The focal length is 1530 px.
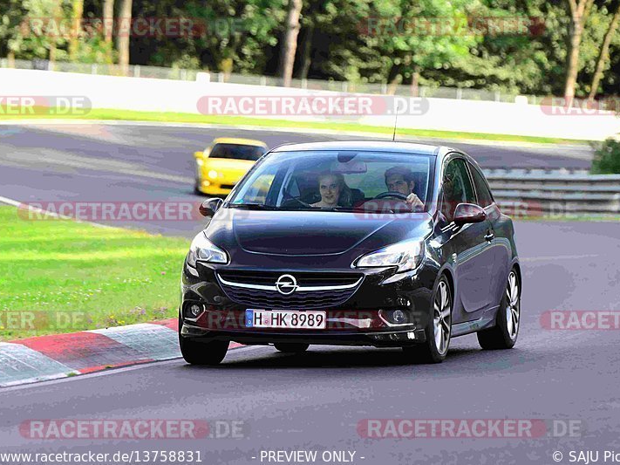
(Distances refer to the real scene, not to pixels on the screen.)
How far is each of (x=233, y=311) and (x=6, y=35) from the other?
64.6 m

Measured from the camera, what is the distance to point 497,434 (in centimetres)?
782

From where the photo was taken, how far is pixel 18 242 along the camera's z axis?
68.3 feet

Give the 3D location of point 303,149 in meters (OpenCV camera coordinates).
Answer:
(-0.05, -0.64, 11.86)

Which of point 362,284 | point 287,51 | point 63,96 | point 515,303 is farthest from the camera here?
point 287,51

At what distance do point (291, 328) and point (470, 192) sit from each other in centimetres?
271

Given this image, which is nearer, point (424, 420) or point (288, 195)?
point (424, 420)

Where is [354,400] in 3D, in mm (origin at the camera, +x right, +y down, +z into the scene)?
(259, 981, 8930)

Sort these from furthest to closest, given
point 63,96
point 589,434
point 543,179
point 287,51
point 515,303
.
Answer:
1. point 287,51
2. point 63,96
3. point 543,179
4. point 515,303
5. point 589,434

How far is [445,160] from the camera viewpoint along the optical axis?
1188 cm

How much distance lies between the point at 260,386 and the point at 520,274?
13.9 feet

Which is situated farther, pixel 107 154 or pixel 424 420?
pixel 107 154

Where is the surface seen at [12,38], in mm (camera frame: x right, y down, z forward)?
(-13948, -9081, 71855)

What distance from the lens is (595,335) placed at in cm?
1338

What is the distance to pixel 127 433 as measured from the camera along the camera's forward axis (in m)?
7.81

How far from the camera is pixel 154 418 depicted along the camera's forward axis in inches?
326

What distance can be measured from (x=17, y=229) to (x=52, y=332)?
35.8 ft

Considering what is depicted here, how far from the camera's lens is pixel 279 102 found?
63.5 m

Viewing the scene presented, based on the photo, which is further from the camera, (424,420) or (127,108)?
(127,108)

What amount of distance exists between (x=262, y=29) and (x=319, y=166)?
65557 millimetres

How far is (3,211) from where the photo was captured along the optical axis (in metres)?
25.8

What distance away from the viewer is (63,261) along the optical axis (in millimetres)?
18636

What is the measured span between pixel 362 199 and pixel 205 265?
1397mm
